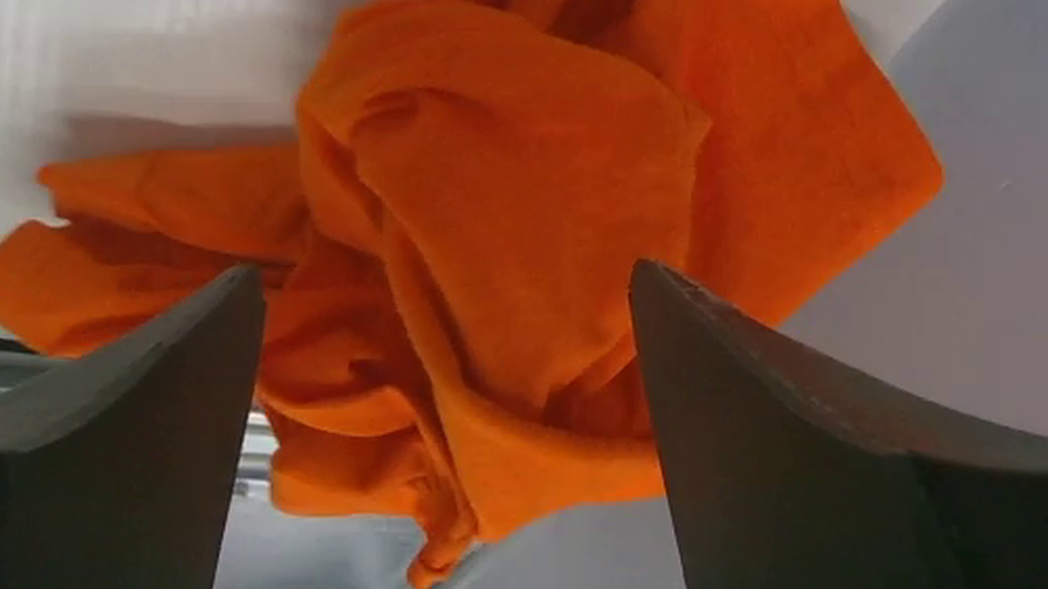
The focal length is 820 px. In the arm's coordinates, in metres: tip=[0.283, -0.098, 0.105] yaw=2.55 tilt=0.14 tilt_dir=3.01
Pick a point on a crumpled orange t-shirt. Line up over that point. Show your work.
Crumpled orange t-shirt: pixel (502, 168)
Going straight down, the gripper lands at: (428, 173)
Gap right in the image ≈ 0.015 m
Gap up in the image ≈ -0.003 m
Image right, in the arm's axes = (cos(yaw), sin(yaw)) = (cos(2.55), sin(2.55)) = (-0.830, 0.558)
Image up, in the arm's axes = (-sin(yaw), cos(yaw)) = (-0.558, -0.830)
Move = gap right × image right + gap up × image up = 0.015 × (-0.830, 0.558) + (-0.003) × (-0.558, -0.830) = (-0.011, 0.011) m
Target = tip + move = (0.283, -0.098) + (-0.011, 0.011) = (0.272, -0.087) m
Length of the move = √((-0.011)² + 0.011²) = 0.016 m
Already lined up (within 0.02 m)? 0.016 < 0.02, so yes
